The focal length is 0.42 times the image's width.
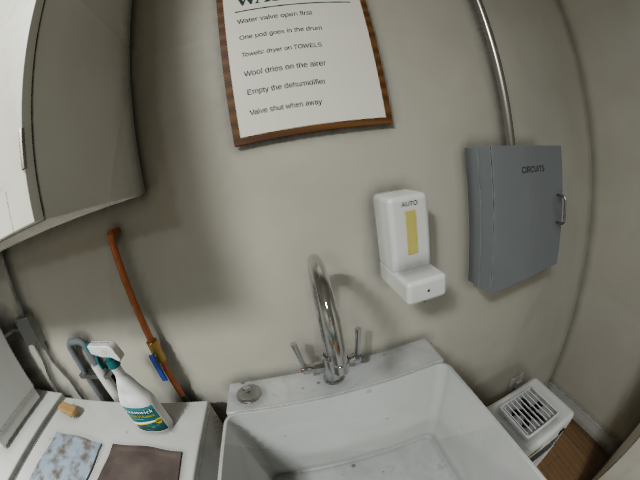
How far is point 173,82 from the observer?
437 mm

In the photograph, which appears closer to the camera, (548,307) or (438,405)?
(438,405)

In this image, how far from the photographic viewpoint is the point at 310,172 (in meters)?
0.534

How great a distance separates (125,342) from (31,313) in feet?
1.306

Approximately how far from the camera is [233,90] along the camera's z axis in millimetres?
454

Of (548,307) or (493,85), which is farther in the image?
(548,307)

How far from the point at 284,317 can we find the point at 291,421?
0.266 m

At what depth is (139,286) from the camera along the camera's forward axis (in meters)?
0.531

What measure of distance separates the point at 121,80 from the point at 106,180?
0.234 m

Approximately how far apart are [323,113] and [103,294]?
677mm

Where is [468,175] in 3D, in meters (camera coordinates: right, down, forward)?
(0.367, -0.159, 0.584)

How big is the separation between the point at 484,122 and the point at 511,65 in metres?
0.251

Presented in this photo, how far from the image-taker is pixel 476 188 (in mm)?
565

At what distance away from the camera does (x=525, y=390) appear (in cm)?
61.6

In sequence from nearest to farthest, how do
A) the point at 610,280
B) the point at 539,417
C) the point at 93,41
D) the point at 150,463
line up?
the point at 93,41 < the point at 150,463 < the point at 539,417 < the point at 610,280

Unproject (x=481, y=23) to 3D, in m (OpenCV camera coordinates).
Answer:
(0.443, -0.594, 0.474)

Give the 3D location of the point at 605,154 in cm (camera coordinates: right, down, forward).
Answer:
(113.5, -34.0, 59.5)

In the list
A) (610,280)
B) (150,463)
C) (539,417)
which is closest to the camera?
(150,463)

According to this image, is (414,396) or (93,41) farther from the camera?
(414,396)

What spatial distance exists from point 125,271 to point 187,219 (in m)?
0.192

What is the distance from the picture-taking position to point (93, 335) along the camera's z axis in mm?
537

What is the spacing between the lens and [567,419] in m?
0.449

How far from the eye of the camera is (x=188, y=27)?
0.406 m
